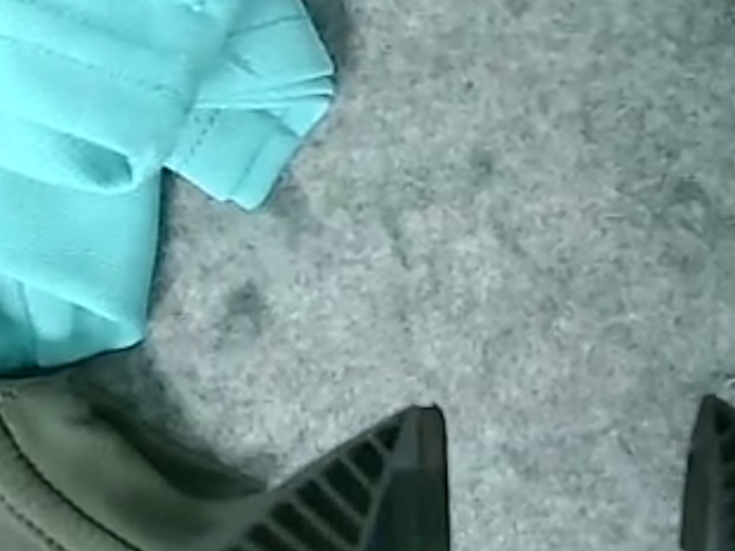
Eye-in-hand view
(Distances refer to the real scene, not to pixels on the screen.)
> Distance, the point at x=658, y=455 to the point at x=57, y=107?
Approximately 14.5 cm.
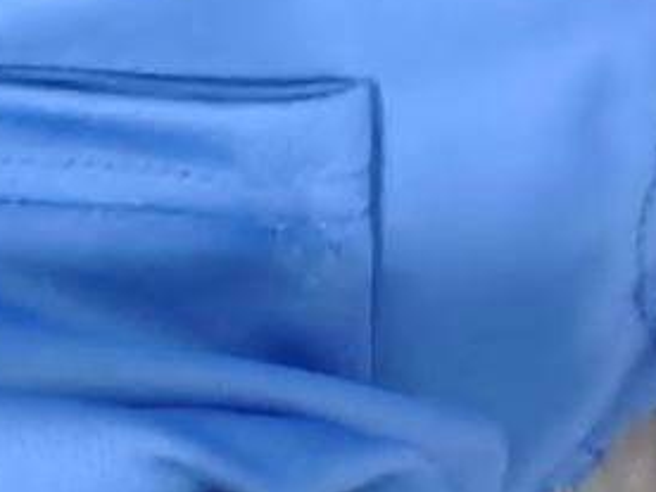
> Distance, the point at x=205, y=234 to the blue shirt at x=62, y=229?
Approximately 1.9 cm.
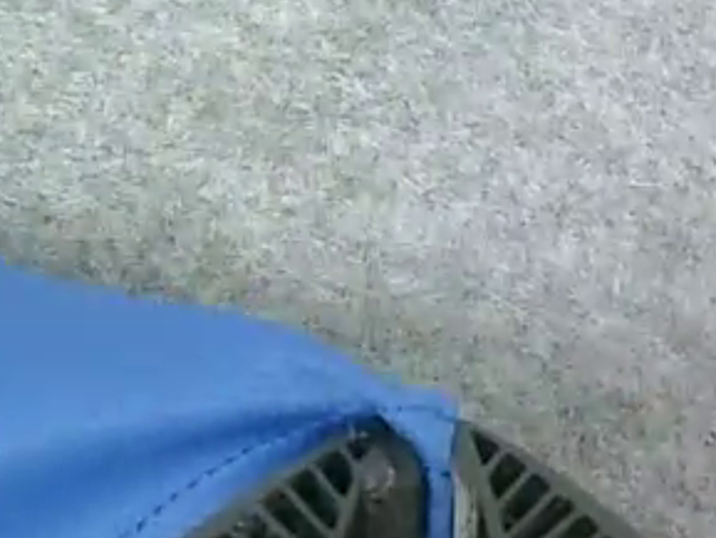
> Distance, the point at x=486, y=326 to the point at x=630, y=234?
Approximately 5.0 cm.
